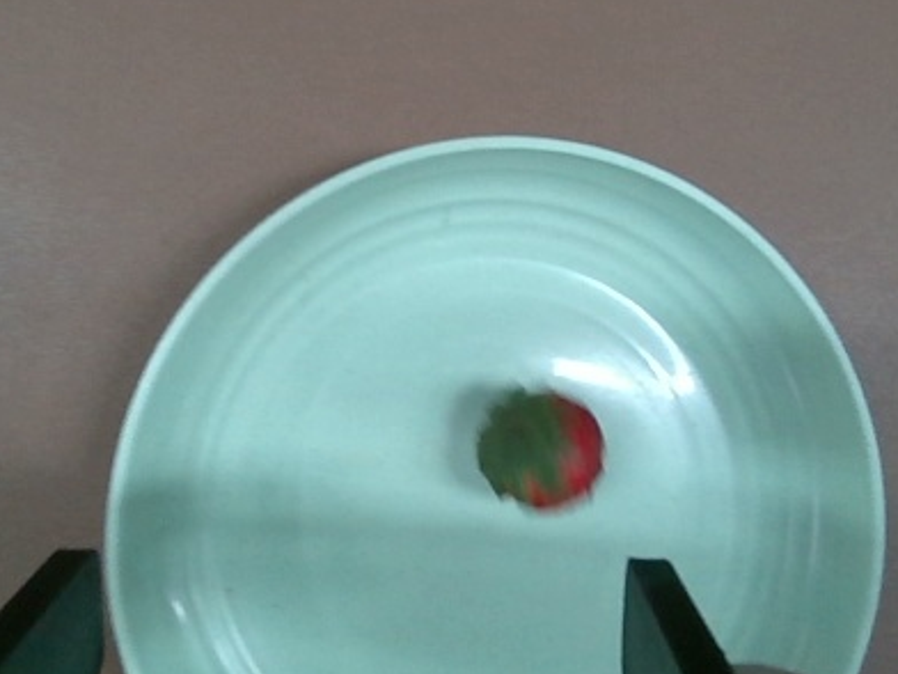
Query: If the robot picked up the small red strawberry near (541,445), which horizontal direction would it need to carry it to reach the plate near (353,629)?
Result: Left.
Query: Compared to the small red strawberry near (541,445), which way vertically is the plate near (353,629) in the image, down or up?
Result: Down.
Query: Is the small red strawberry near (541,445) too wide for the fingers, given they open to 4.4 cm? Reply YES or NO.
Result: NO.
